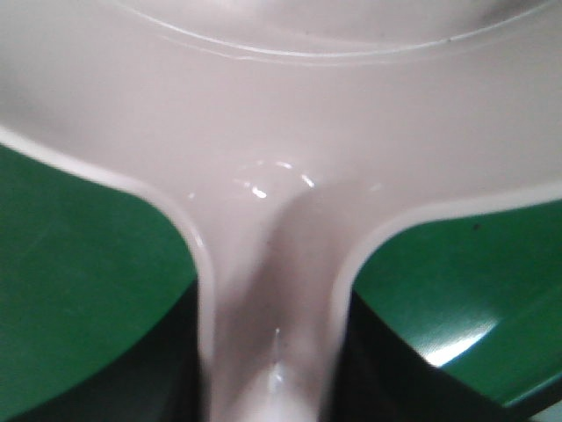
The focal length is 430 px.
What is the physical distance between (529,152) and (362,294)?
0.099 meters

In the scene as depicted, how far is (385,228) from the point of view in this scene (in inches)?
5.53

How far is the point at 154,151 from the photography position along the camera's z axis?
0.393ft

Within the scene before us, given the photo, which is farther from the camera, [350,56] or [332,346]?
[350,56]

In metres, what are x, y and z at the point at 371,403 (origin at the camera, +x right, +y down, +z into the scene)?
(0.015, 0.032, 0.065)

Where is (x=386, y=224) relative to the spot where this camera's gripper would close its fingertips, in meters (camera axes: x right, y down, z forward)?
(0.037, -0.020, 0.016)

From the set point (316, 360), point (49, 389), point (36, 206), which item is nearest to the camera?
point (316, 360)

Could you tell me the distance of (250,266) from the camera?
0.111 m

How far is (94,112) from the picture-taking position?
0.372ft

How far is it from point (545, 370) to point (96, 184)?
0.220 metres

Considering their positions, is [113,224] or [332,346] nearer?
[332,346]

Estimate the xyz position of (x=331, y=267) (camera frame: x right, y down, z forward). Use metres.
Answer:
(0.017, 0.021, 0.120)

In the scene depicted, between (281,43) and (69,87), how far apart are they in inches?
2.53

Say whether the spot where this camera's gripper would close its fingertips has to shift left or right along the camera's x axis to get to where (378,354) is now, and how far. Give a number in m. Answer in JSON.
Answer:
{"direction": "right", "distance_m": 0.020}

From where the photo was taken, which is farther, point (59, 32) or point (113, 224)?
point (113, 224)

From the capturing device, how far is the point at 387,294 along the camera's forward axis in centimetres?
19.1

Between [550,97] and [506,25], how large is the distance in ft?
0.071

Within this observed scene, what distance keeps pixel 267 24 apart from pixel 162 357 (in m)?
0.087

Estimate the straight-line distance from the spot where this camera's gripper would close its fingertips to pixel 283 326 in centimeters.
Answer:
1.3

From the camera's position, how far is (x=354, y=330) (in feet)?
0.294

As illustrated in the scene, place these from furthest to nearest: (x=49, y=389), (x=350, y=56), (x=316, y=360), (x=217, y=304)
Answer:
(x=49, y=389), (x=350, y=56), (x=217, y=304), (x=316, y=360)

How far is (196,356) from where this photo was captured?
79 mm

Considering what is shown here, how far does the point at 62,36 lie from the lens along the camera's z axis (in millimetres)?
112

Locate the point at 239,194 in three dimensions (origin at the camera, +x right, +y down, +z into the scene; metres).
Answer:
(-0.008, 0.001, 0.119)

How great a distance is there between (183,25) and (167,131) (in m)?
0.030

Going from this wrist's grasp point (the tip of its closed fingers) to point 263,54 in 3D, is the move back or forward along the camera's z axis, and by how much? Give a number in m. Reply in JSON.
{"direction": "forward", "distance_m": 0.022}

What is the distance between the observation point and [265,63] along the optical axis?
143mm
